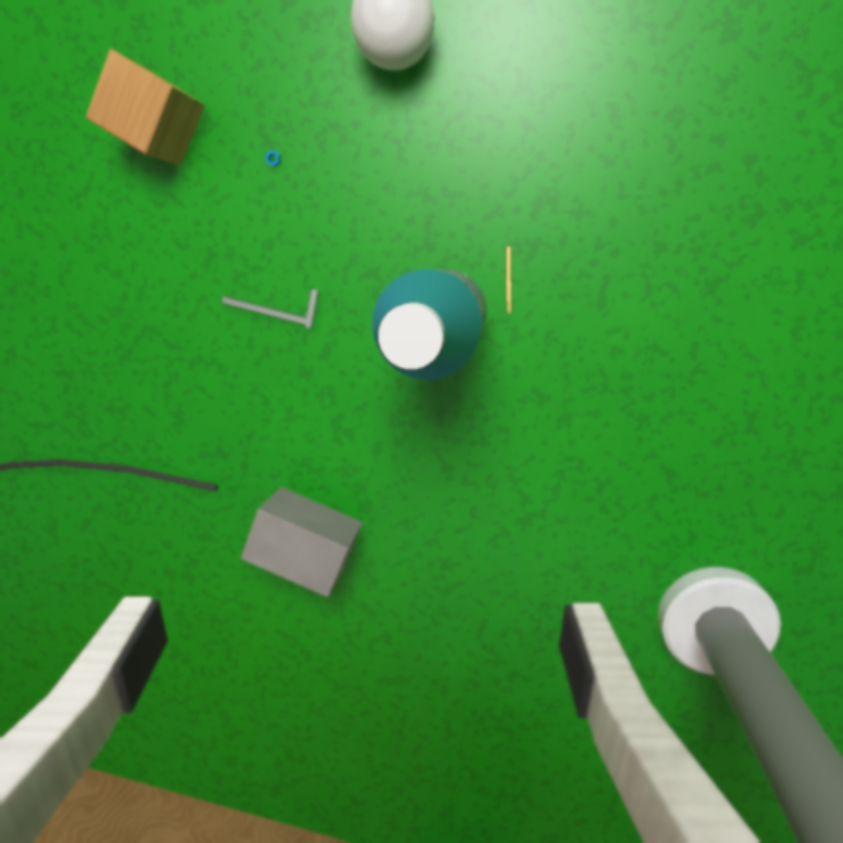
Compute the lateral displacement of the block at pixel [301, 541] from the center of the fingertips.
left: 3.3 in

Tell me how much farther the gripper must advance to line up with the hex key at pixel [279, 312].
14.9 in

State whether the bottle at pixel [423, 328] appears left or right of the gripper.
right

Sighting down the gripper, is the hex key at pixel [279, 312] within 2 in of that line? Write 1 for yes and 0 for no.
0

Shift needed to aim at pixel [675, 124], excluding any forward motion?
right: 7.5 in; up: 3.9 in

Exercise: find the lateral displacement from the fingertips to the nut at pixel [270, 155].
left: 4.1 in

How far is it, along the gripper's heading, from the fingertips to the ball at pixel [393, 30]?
14.0 in

